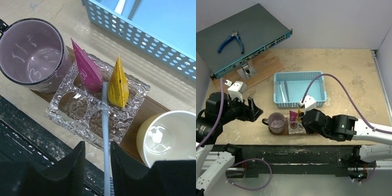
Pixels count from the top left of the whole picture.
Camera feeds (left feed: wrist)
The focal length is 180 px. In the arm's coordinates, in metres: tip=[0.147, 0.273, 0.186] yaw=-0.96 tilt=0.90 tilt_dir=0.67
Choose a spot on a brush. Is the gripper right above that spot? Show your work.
Brush: at (104, 118)
Spot straight below the gripper: (101, 138)
Offset right in the picture ≈ 0.004 m
Offset up in the picture ≈ 0.024 m
Picture right, in the arm's axes = (cos(yaw), sin(yaw)) = (cos(-0.96), sin(-0.96)) = (0.574, -0.819)
Picture up, in the arm's axes = (-sin(yaw), cos(yaw)) = (0.819, 0.574)
Move = offset right × picture right + offset up × picture up = 0.004 × (0.574, -0.819) + 0.024 × (0.819, 0.574) = (0.022, 0.011) m
New position = tip + move = (0.147, 0.273) + (0.022, 0.011) = (0.169, 0.284) m
Length of the move = √(0.022² + 0.011²) = 0.025 m
Lined up (within 0.02 m)? 0.025 ≥ 0.02, so no
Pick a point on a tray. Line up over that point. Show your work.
Tray: at (152, 107)
Spot straight below the gripper: (101, 138)
Offset right in the picture ≈ 0.082 m
Offset up in the picture ≈ 0.047 m
Picture right, in the arm's axes = (cos(yaw), sin(yaw)) = (cos(-0.96), sin(-0.96)) = (0.574, -0.819)
Picture up, in the arm's axes = (-sin(yaw), cos(yaw)) = (0.819, 0.574)
Move = offset right × picture right + offset up × picture up = 0.082 × (0.574, -0.819) + 0.047 × (0.819, 0.574) = (0.086, -0.040) m
New position = tip + move = (0.147, 0.273) + (0.086, -0.040) = (0.233, 0.233) m
Length of the move = √(0.086² + (-0.040)²) = 0.095 m
Lined up before the move (within 0.02 m)? 0.095 ≥ 0.02, so no
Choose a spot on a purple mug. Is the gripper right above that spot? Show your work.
Purple mug: at (31, 53)
Spot straight below the gripper: (101, 138)
Offset right in the picture ≈ -0.120 m
Offset up in the picture ≈ 0.136 m
Picture right, in the arm's axes = (cos(yaw), sin(yaw)) = (cos(-0.96), sin(-0.96)) = (0.574, -0.819)
Picture up, in the arm's axes = (-sin(yaw), cos(yaw)) = (0.819, 0.574)
Move = offset right × picture right + offset up × picture up = -0.120 × (0.574, -0.819) + 0.136 × (0.819, 0.574) = (0.043, 0.176) m
New position = tip + move = (0.147, 0.273) + (0.043, 0.176) = (0.190, 0.449) m
Length of the move = √(0.043² + 0.176²) = 0.181 m
Lined up (within 0.02 m)? 0.181 ≥ 0.02, so no
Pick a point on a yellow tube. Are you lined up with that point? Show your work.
Yellow tube: at (118, 83)
Spot straight below the gripper: (101, 138)
Offset right in the picture ≈ 0.018 m
Offset up in the picture ≈ 0.050 m
Picture right, in the arm's axes = (cos(yaw), sin(yaw)) = (cos(-0.96), sin(-0.96)) = (0.574, -0.819)
Picture up, in the arm's axes = (-sin(yaw), cos(yaw)) = (0.819, 0.574)
Move = offset right × picture right + offset up × picture up = 0.018 × (0.574, -0.819) + 0.050 × (0.819, 0.574) = (0.051, 0.014) m
New position = tip + move = (0.147, 0.273) + (0.051, 0.014) = (0.198, 0.287) m
Length of the move = √(0.051² + 0.014²) = 0.053 m
Lined up (within 0.02 m)? 0.053 ≥ 0.02, so no
